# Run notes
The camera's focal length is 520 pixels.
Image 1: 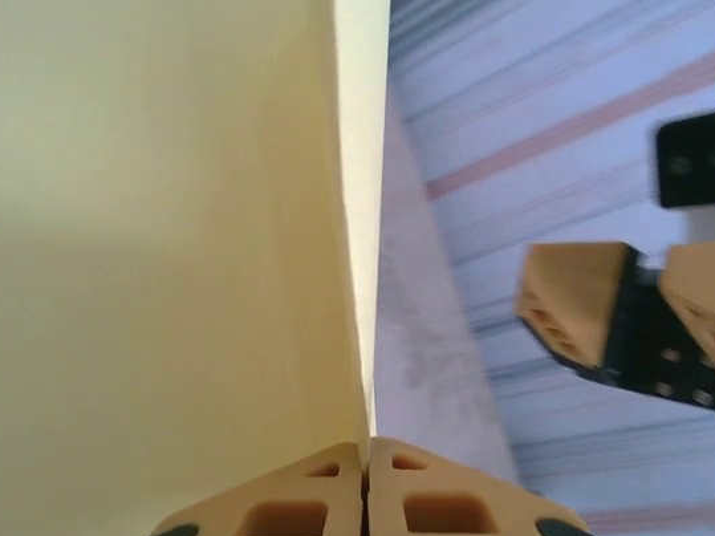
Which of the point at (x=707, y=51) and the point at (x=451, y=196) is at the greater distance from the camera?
the point at (x=451, y=196)

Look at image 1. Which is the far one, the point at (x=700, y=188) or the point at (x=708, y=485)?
the point at (x=708, y=485)

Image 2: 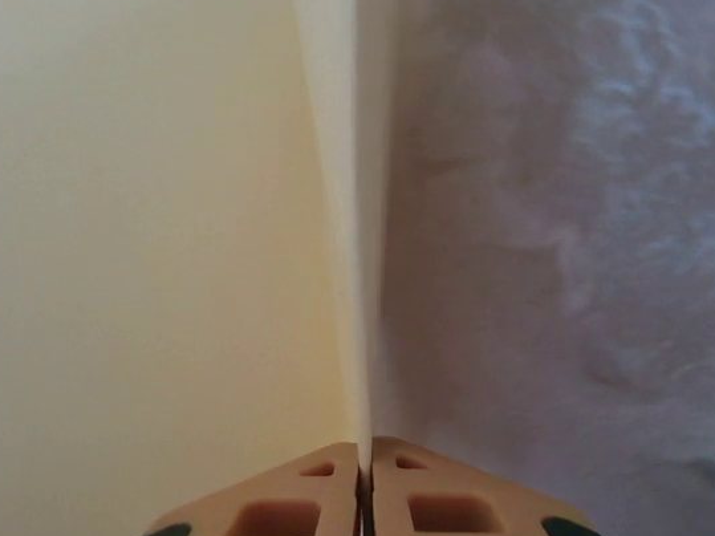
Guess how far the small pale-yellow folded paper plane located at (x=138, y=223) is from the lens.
about 12.9 centimeters

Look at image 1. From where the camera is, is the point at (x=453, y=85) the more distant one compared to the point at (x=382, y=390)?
yes

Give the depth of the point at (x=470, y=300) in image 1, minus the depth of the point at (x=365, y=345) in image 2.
64.0 centimeters

